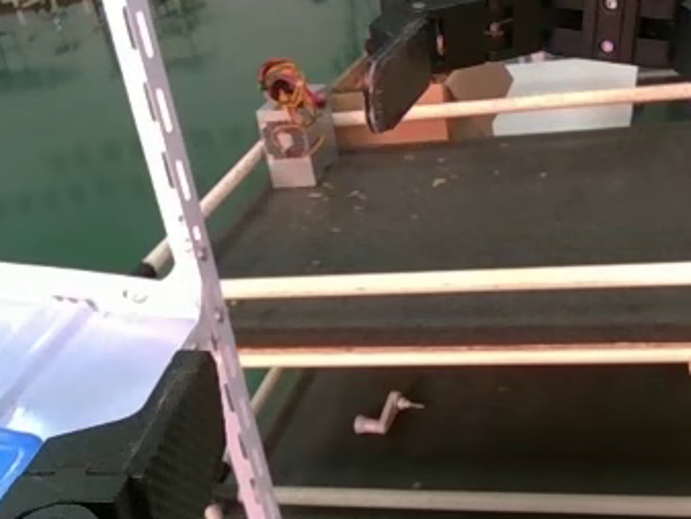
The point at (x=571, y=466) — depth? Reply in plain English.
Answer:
Looking through the camera, the point at (x=571, y=466) is about 4.8 ft away.
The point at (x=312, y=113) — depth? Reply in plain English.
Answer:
Looking through the camera, the point at (x=312, y=113) is about 5.5 ft away.
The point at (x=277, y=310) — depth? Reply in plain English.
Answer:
Looking through the camera, the point at (x=277, y=310) is about 4.3 ft away.
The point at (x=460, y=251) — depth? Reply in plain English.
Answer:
Looking through the camera, the point at (x=460, y=251) is about 4.4 ft away.
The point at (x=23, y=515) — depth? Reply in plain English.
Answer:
Looking through the camera, the point at (x=23, y=515) is about 0.4 ft away.
